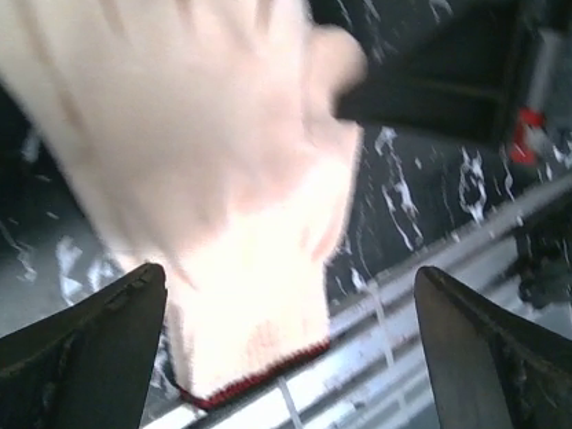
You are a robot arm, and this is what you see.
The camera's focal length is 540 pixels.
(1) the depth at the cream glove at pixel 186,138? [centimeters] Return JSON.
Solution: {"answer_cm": 21.7}
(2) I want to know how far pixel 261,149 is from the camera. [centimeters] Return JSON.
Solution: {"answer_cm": 23.4}
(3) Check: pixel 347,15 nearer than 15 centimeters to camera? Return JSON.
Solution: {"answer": false}
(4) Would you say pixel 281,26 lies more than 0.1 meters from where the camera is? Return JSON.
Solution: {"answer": true}
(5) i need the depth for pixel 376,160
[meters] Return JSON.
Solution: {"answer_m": 0.293}
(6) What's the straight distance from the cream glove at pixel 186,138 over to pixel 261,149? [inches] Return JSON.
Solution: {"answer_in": 1.4}
